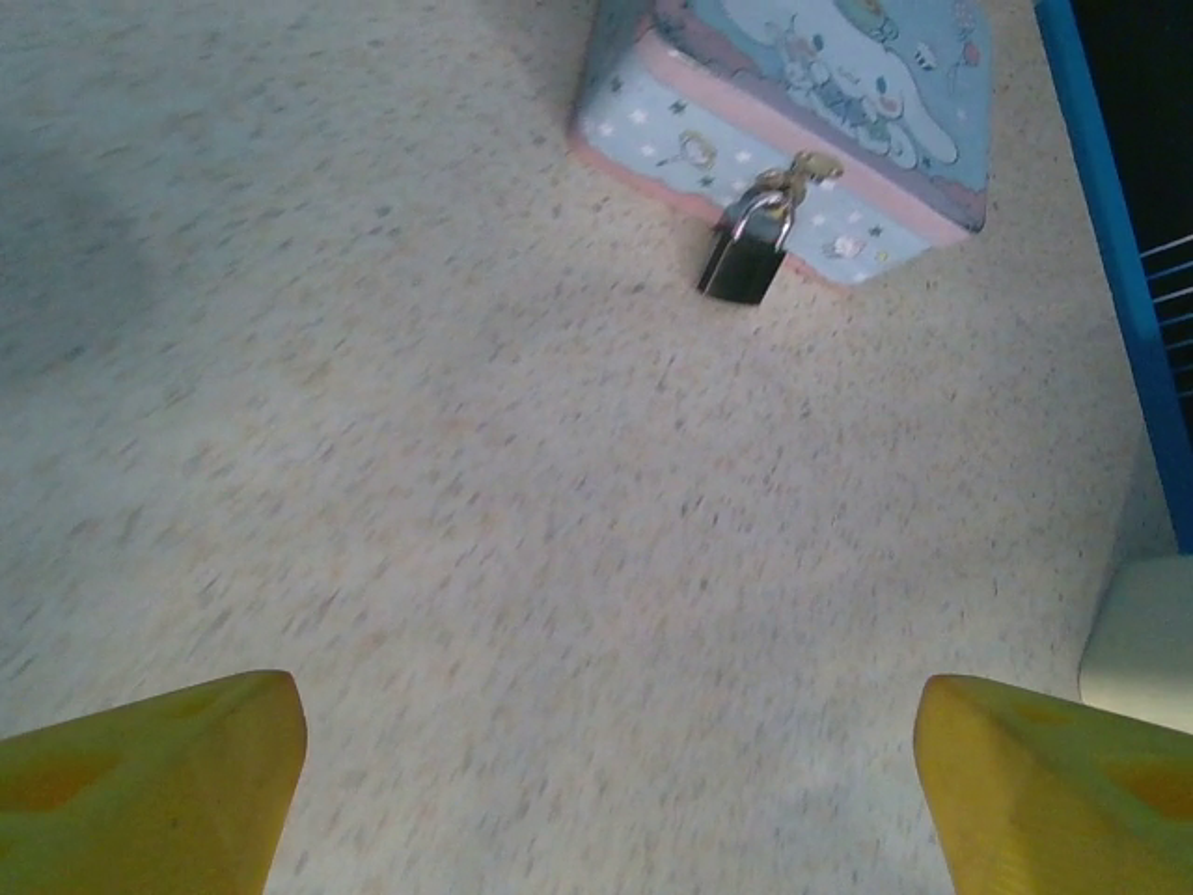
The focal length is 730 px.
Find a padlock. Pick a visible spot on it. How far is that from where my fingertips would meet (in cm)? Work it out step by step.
Where the fingertips would meet: at (606, 713), depth ≈ 9.3 cm
Padlock: at (742, 265), depth ≈ 31.6 cm
Ahead = object depth − fingertip depth = 31.6 − 9.3 = 22.3 cm
Right of the fingertips ≈ 6.2 cm
Down from the fingertips ≈ -11.3 cm
Distance = √(ahead² + right² + down²) = √(22.3² + 6.2² + (-11.3)²) = 25.8 cm
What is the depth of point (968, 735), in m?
0.08
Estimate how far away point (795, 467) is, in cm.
33.6
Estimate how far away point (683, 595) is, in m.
0.29
